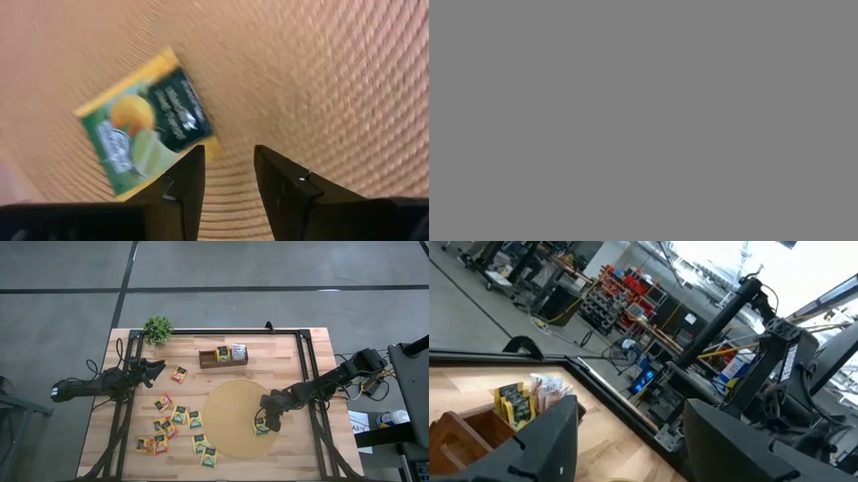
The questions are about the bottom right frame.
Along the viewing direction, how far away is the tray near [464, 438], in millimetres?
Roughly 293 mm.
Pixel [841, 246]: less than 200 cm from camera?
No.
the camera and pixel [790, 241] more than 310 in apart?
No.
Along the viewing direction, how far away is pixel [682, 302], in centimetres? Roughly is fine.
Roughly 475 cm.
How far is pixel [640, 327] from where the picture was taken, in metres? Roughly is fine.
Roughly 4.42 m.
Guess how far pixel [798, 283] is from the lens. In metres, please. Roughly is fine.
Roughly 4.56 m.
